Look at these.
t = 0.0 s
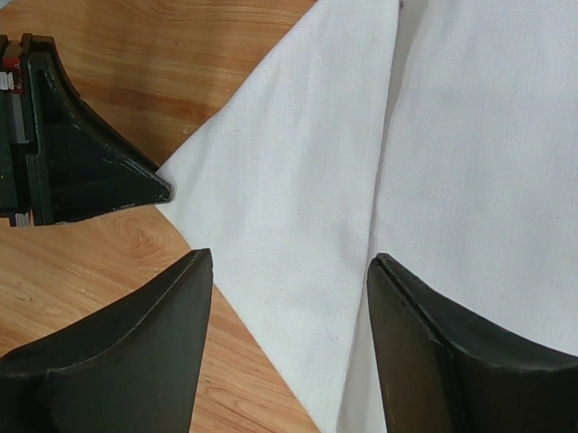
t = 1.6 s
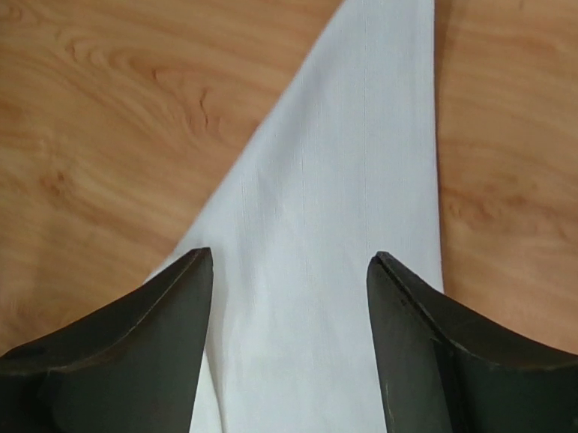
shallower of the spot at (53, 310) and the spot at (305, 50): the spot at (305, 50)
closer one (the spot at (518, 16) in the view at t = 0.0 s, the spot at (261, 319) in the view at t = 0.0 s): the spot at (518, 16) in the view at t = 0.0 s
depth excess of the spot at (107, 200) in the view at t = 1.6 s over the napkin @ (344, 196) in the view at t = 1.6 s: 57 mm
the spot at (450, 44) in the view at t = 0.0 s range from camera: 280 mm
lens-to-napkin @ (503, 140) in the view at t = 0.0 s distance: 273 mm
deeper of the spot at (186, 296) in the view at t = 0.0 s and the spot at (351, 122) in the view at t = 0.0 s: the spot at (351, 122) in the view at t = 0.0 s
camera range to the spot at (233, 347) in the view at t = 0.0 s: 342 mm
